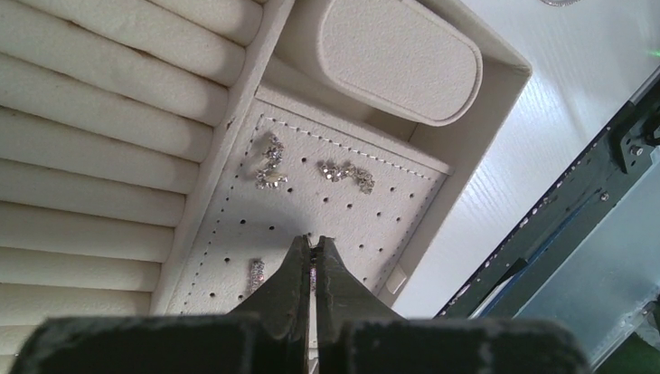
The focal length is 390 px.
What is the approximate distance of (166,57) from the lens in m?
0.11

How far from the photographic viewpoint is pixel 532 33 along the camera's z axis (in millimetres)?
268

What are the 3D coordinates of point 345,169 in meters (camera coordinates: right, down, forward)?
(0.006, -0.006, 0.148)

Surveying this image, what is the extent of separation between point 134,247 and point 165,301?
23mm

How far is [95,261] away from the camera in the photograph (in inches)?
4.94

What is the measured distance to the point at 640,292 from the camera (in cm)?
63.6

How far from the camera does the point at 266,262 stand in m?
0.15

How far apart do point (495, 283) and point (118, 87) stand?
392 millimetres

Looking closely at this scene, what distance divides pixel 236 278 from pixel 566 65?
29.3 centimetres

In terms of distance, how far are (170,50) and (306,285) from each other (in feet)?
0.25

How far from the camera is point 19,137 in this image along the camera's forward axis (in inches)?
3.97

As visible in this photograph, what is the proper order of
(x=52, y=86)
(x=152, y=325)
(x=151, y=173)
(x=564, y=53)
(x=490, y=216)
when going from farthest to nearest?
(x=490, y=216) → (x=564, y=53) → (x=151, y=173) → (x=52, y=86) → (x=152, y=325)

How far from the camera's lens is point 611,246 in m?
0.49

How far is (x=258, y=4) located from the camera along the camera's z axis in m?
0.12

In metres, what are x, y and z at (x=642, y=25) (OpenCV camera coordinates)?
(0.253, -0.130, 0.324)

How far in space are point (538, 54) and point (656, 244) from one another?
1.544 feet

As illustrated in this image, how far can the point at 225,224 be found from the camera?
0.14 m

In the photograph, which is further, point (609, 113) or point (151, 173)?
point (609, 113)

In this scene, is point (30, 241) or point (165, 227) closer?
point (30, 241)

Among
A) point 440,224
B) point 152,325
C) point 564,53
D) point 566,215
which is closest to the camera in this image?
point 152,325

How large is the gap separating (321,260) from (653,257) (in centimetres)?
68.7

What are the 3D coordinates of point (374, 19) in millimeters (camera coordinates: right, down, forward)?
(13, -49, 116)

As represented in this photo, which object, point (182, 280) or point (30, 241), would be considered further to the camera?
point (182, 280)
